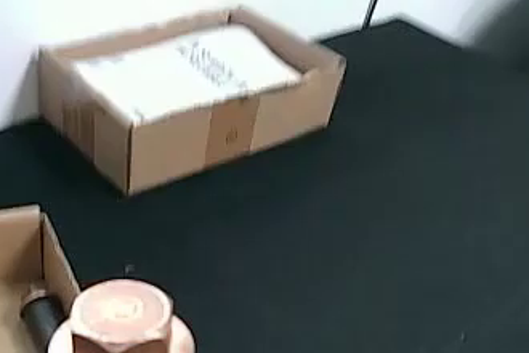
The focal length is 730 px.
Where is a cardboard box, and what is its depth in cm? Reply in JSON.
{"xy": [145, 156], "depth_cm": 44.8}
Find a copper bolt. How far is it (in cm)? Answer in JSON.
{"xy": [122, 350], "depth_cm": 10.8}
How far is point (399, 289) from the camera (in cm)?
43.0
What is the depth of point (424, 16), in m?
0.777
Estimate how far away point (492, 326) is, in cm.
41.9
